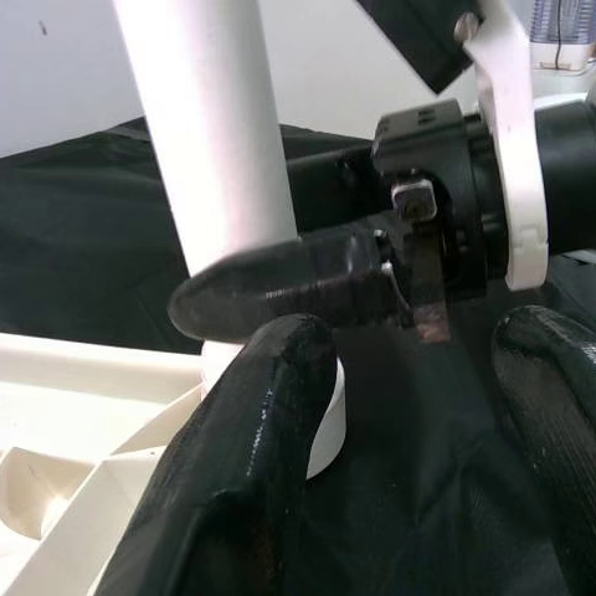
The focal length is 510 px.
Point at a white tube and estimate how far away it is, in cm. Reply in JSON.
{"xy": [198, 56], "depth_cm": 12.3}
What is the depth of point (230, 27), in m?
0.12
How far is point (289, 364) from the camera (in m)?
0.08
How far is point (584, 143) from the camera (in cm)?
12.9
